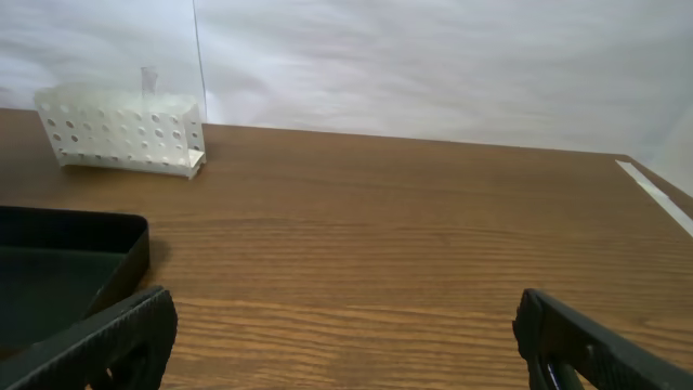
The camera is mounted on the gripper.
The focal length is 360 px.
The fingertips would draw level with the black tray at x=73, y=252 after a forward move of 19.2 cm.
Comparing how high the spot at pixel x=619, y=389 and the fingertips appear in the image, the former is lower.
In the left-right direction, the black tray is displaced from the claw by 26.2 cm left.
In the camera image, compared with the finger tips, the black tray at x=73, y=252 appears higher.
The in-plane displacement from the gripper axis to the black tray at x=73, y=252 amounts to 26.2 cm left and 13.0 cm down.
